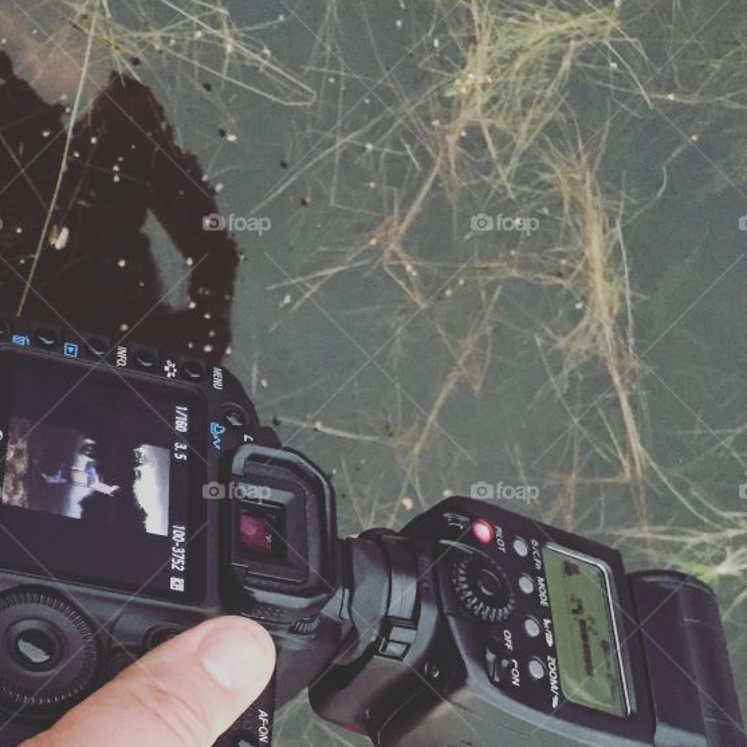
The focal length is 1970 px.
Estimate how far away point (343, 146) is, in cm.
70.3
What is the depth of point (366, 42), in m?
0.708
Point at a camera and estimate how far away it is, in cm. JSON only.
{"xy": [366, 620], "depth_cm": 52.0}
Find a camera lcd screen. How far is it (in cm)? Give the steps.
Position in the image: (90, 478)
Opposite edges: (0, 369), (193, 597)
Span in the image = sqrt((193 - 0)^2 + (597 - 369)^2) = 299 px
Actual span ≈ 7.5 cm
Depth = focal length * actual span / span in the image = 1970 * 7.5 / 299 = 49.4 cm
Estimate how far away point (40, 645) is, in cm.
47.6
